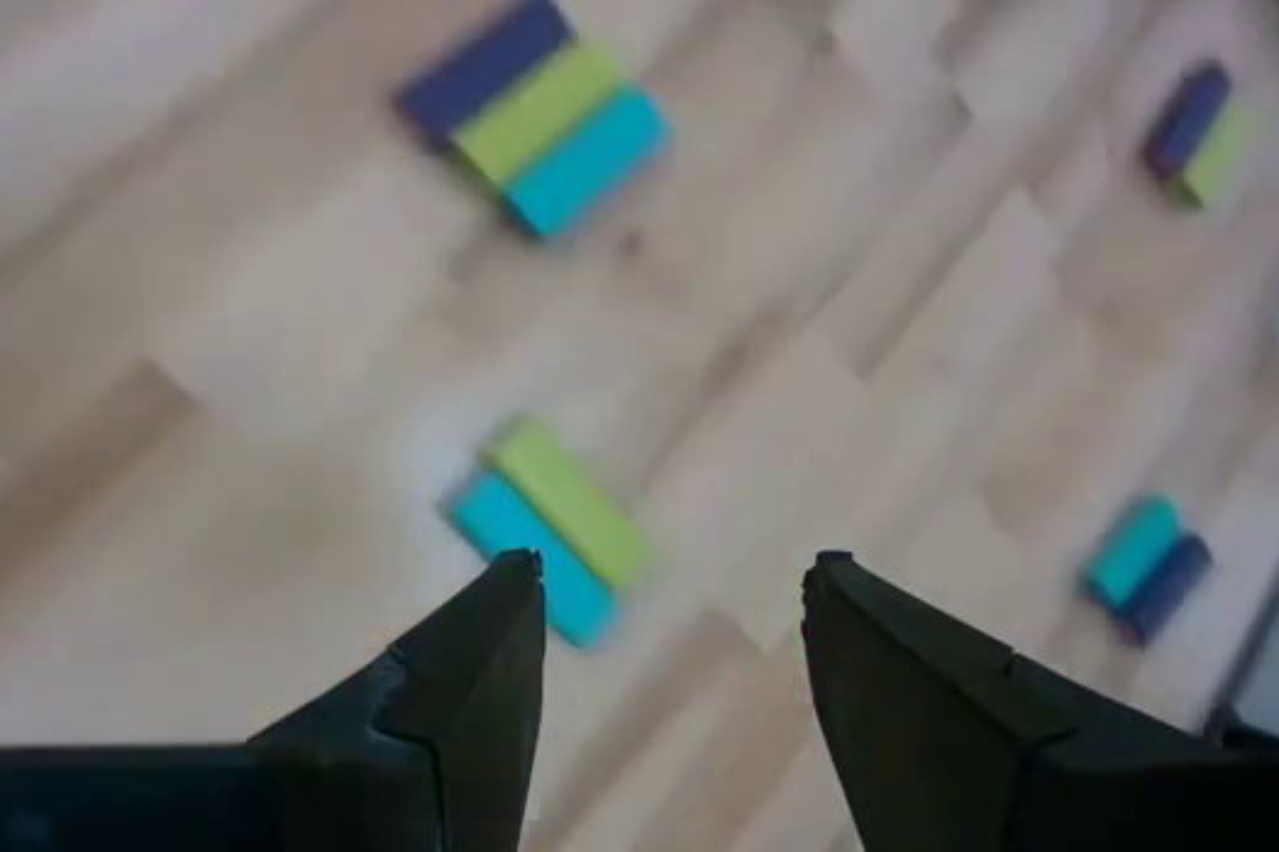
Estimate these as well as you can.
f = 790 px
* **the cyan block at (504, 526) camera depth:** 29.6 cm.
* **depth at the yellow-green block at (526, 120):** 30.1 cm.
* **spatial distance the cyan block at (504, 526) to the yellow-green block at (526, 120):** 15.4 cm.
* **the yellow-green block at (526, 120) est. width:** 2.5 cm.
